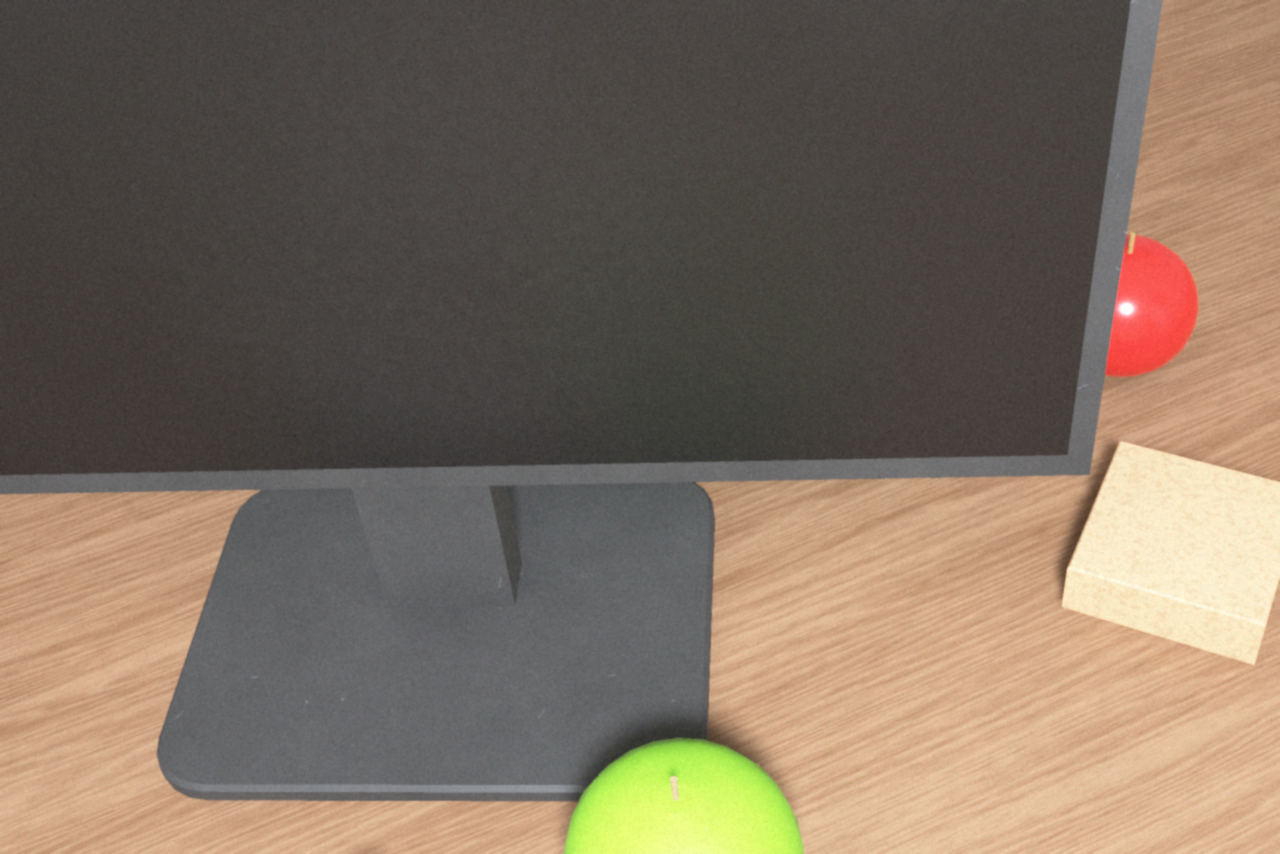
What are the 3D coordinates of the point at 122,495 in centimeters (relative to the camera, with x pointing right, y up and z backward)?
(-24.6, -3.3, -74.9)

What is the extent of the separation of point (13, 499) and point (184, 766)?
206 mm

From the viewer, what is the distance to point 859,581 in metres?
0.671

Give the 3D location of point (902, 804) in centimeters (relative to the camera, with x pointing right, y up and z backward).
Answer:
(9.8, -14.1, -59.0)

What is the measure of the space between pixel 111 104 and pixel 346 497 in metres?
0.266

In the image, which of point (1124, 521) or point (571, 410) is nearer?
point (571, 410)

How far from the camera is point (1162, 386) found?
2.435 ft

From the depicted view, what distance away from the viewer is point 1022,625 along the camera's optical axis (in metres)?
0.646

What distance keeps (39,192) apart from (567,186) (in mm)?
175

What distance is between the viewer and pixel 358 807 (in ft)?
2.000

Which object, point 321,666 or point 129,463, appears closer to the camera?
point 129,463

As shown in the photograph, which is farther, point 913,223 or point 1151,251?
point 1151,251

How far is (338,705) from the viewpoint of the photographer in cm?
63.4

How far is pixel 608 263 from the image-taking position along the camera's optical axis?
20.63 inches

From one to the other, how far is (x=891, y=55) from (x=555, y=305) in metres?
0.143

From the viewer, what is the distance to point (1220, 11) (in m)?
0.984

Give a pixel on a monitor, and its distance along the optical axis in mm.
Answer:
[533,328], 545 mm

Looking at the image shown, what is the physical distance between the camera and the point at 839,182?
1.629ft
